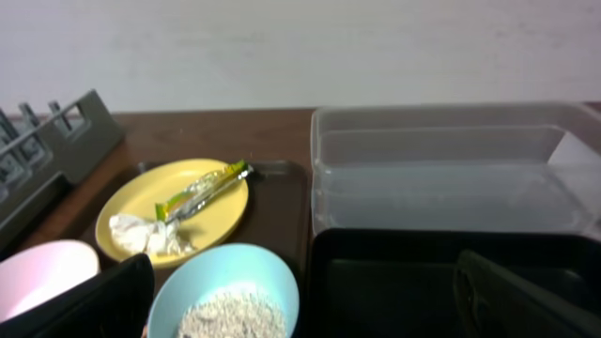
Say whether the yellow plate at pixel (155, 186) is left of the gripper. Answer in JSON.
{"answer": true}
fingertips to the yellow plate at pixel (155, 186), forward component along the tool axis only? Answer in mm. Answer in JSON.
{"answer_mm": 312}
